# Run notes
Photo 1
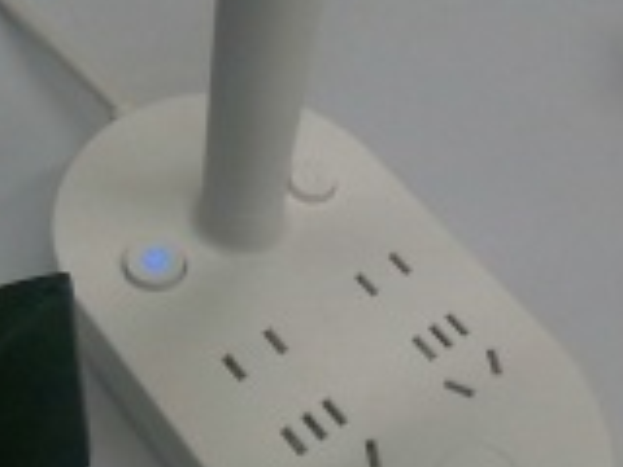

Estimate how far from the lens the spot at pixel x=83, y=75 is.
29.4 centimeters
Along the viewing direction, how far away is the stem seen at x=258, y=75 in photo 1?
18.5 centimeters
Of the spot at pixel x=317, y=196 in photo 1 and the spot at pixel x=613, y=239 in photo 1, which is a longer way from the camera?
the spot at pixel x=613, y=239 in photo 1
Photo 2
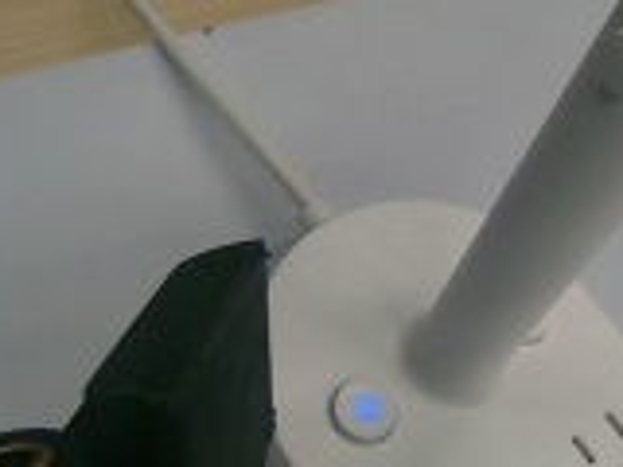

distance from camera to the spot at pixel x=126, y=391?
7.3 centimeters
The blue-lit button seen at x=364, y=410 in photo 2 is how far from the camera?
19.8 centimeters
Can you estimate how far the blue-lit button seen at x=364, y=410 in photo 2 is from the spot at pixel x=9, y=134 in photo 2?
14.2 centimeters
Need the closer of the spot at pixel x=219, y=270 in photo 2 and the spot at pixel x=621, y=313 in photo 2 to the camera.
the spot at pixel x=219, y=270 in photo 2
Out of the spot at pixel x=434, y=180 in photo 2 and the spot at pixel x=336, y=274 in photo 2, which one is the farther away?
the spot at pixel x=434, y=180 in photo 2
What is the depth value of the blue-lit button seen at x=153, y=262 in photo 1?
22.6 centimeters
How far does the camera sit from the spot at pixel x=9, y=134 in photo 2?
26.5 centimeters
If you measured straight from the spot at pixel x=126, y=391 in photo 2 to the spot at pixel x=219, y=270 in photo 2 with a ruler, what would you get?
2.6 centimeters
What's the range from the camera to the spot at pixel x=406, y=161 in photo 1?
30.6 centimeters
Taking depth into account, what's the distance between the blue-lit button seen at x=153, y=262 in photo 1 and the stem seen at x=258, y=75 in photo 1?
6.5 centimeters
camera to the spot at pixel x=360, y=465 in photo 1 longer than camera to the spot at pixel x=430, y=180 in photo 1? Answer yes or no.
no
